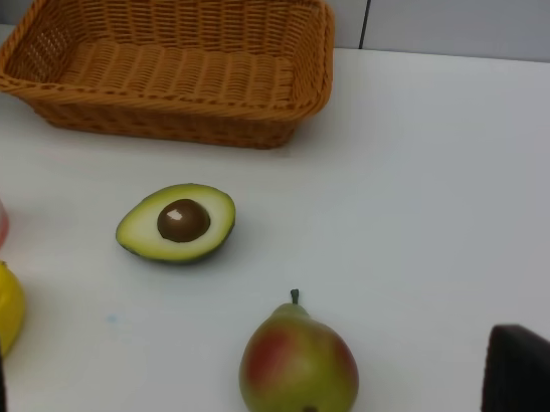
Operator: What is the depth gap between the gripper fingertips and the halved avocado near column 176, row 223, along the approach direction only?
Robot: Still 31.1 centimeters.
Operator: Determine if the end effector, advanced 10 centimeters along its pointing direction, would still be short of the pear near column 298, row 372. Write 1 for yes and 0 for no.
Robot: 1
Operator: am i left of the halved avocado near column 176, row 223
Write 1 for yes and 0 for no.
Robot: 0
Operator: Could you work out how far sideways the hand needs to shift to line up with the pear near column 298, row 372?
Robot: It comes to 3.6 centimeters to the right.
